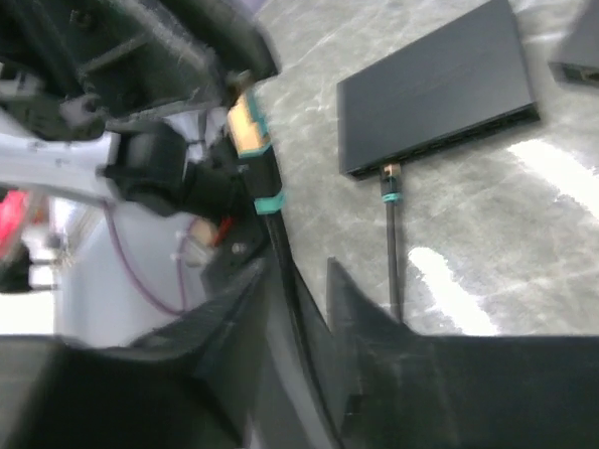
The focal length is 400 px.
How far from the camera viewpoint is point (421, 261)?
11.98 inches

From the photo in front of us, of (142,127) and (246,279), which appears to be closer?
(246,279)

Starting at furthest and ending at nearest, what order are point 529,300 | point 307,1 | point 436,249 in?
point 307,1 > point 436,249 > point 529,300

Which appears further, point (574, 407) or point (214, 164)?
point (214, 164)

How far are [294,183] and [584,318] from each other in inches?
11.21

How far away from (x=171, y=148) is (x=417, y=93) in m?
0.241

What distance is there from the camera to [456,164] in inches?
11.98

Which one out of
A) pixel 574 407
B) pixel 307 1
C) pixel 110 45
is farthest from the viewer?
pixel 307 1

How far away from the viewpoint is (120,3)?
11.1 centimetres

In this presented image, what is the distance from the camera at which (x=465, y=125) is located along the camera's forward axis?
0.281m

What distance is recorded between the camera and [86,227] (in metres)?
0.860

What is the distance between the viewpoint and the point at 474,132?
28.7 centimetres

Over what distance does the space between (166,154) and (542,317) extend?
34.6cm

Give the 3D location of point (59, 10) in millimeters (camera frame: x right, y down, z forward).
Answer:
(-86, -76, 142)

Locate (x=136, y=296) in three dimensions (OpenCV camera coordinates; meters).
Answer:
(-0.250, 0.110, 0.614)

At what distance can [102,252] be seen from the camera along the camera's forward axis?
759mm

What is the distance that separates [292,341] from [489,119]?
0.823 ft

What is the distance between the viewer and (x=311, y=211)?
0.401m

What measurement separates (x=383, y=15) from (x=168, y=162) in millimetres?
265

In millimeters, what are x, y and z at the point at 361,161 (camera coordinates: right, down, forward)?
(54, -54, 341)

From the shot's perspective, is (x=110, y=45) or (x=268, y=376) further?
(x=268, y=376)

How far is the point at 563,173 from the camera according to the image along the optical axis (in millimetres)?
251

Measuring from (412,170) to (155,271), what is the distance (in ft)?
1.360
